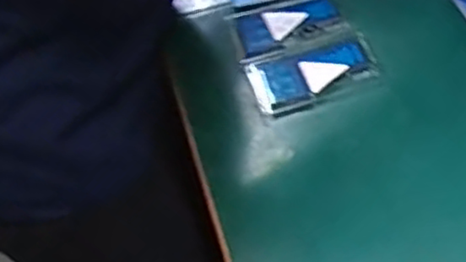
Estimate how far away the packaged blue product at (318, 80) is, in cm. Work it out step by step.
Endpoints: (253, 93), (373, 57)
Physical size ≈ 12.2 cm
Size in the image = √((373 − 253)² + (93 − 57)²) = 125 px
Focal length ≈ 680 px
Depth = focal length × physical size / size in the image = 680 × 12.2 / 125 = 66.4 cm
